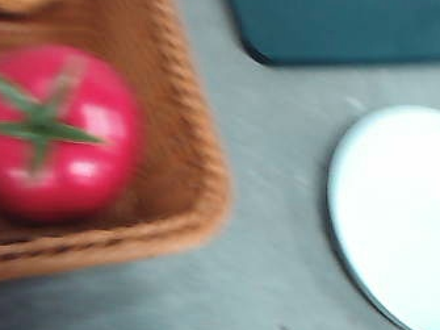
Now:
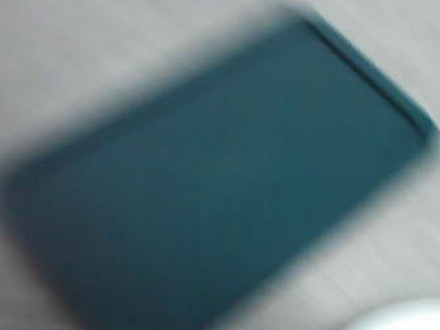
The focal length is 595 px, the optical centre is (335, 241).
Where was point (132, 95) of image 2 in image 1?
out of view
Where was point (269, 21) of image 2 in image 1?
out of view
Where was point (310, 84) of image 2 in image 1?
out of view
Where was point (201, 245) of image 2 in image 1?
[324, 12]
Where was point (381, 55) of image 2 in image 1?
out of view
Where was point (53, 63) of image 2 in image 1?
out of view
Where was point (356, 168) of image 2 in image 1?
out of view
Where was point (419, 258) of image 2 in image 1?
out of view
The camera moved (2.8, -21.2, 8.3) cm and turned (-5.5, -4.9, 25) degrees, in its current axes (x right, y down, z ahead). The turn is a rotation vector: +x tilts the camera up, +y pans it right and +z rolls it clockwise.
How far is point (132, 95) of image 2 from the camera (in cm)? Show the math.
Same point in image 1: out of view, so can't triangulate
Depth ≈ 41.4 cm
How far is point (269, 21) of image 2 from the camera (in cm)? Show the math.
Same point in image 1: out of view, so can't triangulate
Depth ≈ 46.8 cm
